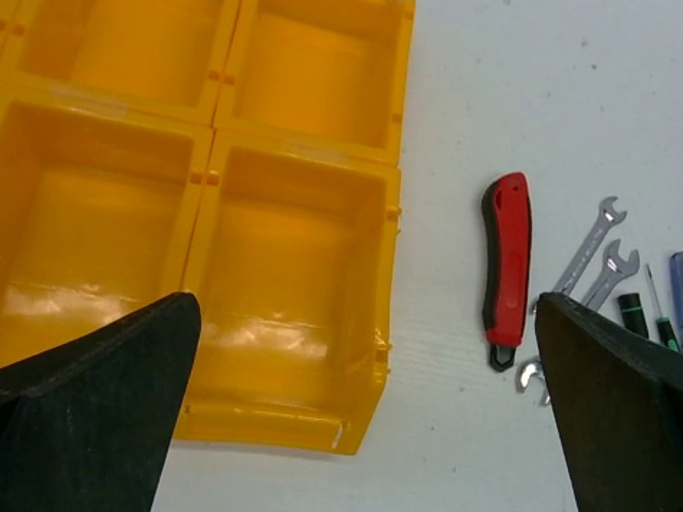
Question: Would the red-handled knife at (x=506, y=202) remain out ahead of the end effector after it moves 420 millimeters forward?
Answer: no

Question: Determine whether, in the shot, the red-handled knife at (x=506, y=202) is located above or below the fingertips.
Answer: above

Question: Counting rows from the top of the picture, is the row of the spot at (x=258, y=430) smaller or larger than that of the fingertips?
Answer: larger

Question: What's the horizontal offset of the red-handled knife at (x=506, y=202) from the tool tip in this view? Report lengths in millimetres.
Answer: 100 millimeters right

